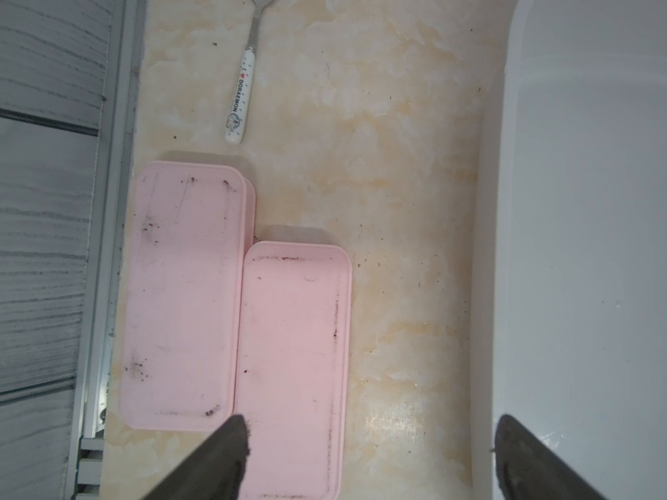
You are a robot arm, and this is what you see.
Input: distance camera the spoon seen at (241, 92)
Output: The spoon seen at (241, 92) appears at a camera distance of 10.7 inches.
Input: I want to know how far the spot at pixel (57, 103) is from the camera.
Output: From the lens, the spot at pixel (57, 103) is about 11.5 inches away.
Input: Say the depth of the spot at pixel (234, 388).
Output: From the lens, the spot at pixel (234, 388) is about 9.2 inches away.
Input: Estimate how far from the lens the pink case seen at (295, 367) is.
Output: The pink case seen at (295, 367) sits 9.0 inches from the camera.
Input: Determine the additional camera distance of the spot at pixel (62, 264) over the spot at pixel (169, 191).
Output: The extra depth of the spot at pixel (62, 264) over the spot at pixel (169, 191) is 2.1 inches.
